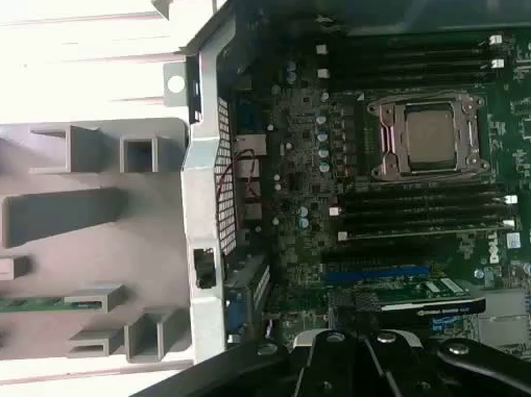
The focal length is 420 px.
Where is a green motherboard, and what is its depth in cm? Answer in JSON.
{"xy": [478, 222], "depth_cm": 35.6}
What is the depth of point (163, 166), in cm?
34.3
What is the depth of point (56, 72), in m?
0.373
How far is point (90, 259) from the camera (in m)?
0.361
